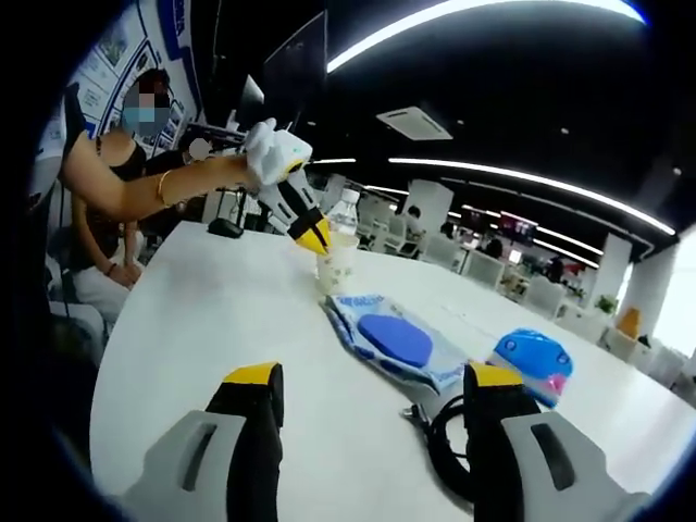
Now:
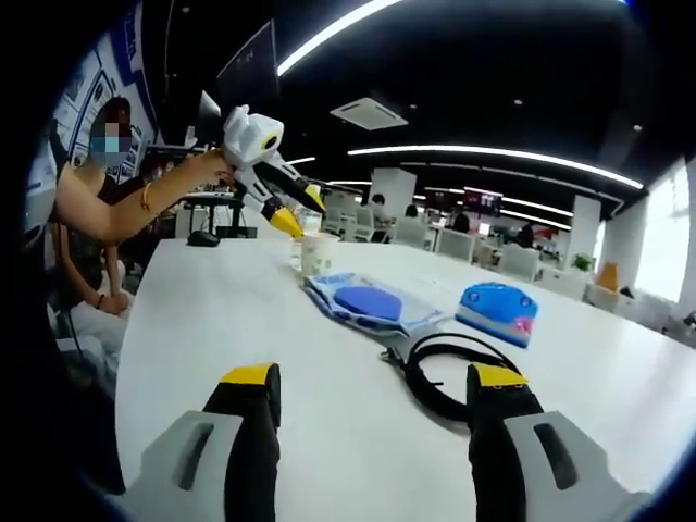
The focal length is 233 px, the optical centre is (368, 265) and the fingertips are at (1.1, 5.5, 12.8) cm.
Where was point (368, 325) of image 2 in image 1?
[392, 370]
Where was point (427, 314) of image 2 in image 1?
[460, 364]
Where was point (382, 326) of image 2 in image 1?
[409, 376]
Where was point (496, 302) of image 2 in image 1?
[532, 355]
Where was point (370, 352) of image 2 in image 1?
[390, 405]
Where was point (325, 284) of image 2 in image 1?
[349, 307]
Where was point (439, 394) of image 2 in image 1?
[460, 468]
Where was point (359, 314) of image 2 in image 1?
[384, 355]
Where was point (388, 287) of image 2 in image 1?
[417, 320]
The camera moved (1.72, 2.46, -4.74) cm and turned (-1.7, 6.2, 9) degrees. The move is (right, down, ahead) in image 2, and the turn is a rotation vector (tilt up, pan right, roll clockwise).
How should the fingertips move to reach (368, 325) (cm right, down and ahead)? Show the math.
In image 1: (392, 370)
Lens distortion: too large to triangulate
Depth ≈ 26.4 cm
Right of the camera ≈ -0.1 cm
Down from the camera ≈ 7.0 cm
Offset = (right, down, depth) - fingertips = (-0.1, 7.0, 26.4) - (1.1, 5.5, 12.8) = (-1.2, 1.5, 13.6) cm
Between the fingers? no
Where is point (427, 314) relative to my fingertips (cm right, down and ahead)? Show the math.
In image 1: (460, 364)
Lens distortion: too large to triangulate
Depth ≈ 30.0 cm
Right of the camera ≈ 7.9 cm
Down from the camera ≈ 6.6 cm
Offset = (right, down, depth) - fingertips = (7.9, 6.6, 30.0) - (1.1, 5.5, 12.8) = (6.8, 1.1, 17.2) cm
Between the fingers? no
